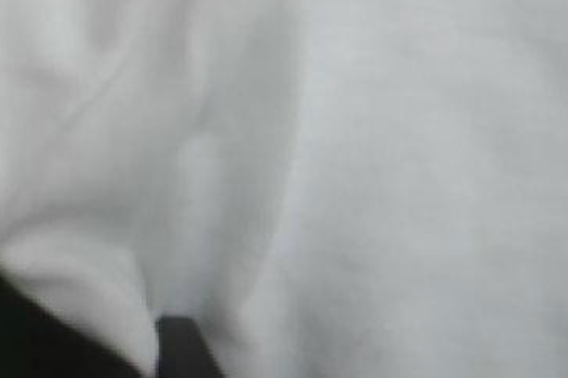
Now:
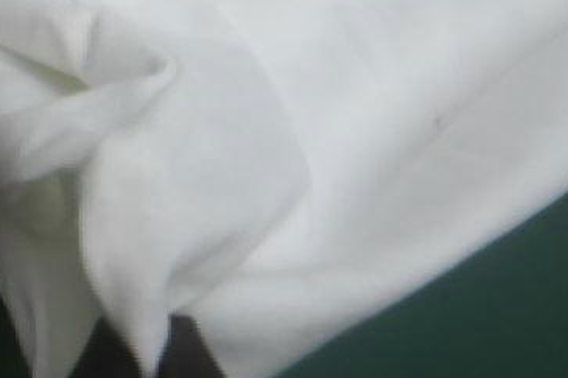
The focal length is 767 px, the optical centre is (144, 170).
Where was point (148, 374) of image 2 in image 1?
on the gripper
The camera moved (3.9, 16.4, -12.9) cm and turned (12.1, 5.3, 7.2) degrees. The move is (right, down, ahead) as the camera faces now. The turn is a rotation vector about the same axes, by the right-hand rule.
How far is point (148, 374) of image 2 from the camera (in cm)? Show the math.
Same point in image 1: it moves with the camera, so can't triangulate
Estimated depth ≈ 10.3 cm
